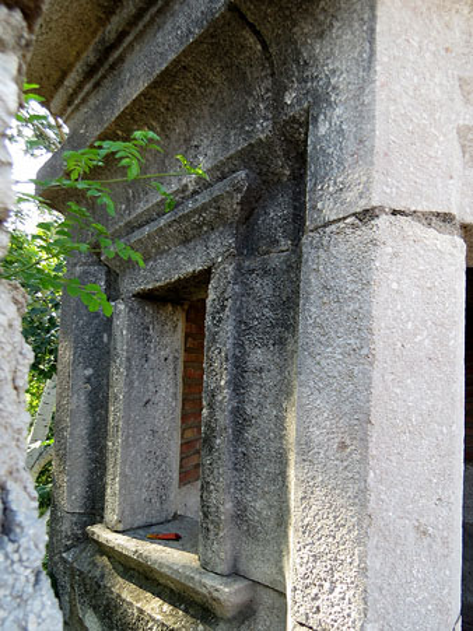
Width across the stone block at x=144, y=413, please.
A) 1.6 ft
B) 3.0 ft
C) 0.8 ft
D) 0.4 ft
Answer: C) 0.8 ft
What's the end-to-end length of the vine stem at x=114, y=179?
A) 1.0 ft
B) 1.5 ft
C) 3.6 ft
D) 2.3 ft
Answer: B) 1.5 ft
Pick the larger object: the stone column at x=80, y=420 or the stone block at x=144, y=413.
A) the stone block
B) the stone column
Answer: B) the stone column
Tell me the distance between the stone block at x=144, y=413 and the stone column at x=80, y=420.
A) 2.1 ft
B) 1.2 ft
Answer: B) 1.2 ft
